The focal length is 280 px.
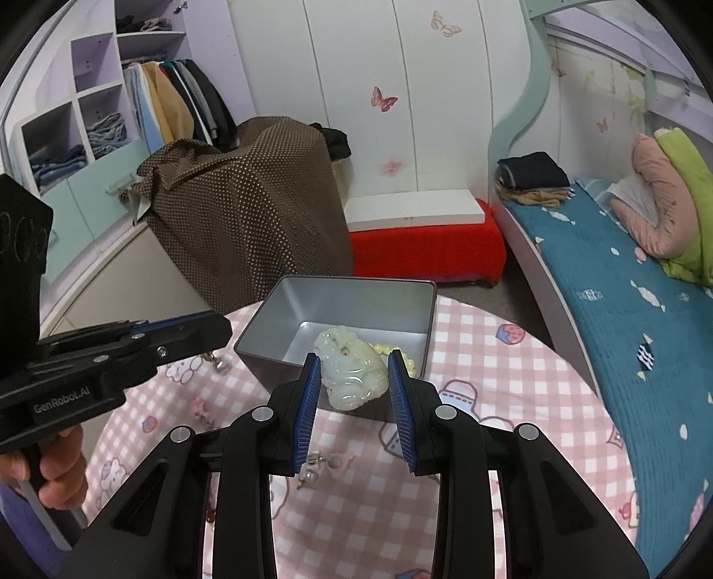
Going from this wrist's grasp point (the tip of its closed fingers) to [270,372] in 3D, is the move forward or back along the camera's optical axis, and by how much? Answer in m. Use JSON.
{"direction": "forward", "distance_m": 0.072}

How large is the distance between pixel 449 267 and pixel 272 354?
1.11m

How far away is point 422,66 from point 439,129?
0.34 metres

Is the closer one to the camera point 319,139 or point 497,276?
point 319,139

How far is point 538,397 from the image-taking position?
0.18m

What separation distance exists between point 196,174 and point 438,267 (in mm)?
1046

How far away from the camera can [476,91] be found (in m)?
0.93

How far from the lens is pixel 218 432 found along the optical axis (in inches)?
2.90

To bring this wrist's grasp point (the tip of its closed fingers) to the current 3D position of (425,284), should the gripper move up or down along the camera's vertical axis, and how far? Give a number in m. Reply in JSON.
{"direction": "up", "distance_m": 0.046}

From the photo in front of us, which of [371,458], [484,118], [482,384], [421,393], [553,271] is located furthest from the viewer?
[484,118]

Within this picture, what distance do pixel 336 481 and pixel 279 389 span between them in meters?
0.13

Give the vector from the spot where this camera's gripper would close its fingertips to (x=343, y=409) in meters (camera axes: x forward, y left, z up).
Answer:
(-0.011, 0.004, -0.015)

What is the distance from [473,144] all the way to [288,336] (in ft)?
4.42

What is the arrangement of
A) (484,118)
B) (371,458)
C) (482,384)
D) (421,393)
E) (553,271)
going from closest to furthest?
(421,393), (371,458), (482,384), (553,271), (484,118)

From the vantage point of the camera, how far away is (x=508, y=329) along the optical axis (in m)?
0.24

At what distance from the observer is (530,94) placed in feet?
2.74

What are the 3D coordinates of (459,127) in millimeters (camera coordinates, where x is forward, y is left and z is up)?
(1078, -534, 824)

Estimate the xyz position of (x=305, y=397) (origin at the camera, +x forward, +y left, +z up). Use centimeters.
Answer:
(9.0, 1.5, -3.5)

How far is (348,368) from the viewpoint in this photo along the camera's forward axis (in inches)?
4.82

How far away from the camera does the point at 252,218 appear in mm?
670

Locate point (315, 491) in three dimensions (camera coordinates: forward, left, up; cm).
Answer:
(16.8, 2.6, -14.6)

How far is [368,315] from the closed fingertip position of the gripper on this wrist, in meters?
0.14

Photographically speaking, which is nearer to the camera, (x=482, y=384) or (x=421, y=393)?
(x=421, y=393)

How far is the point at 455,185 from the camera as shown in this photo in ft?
4.25

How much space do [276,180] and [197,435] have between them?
0.76 m

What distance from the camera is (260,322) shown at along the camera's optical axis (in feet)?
0.76
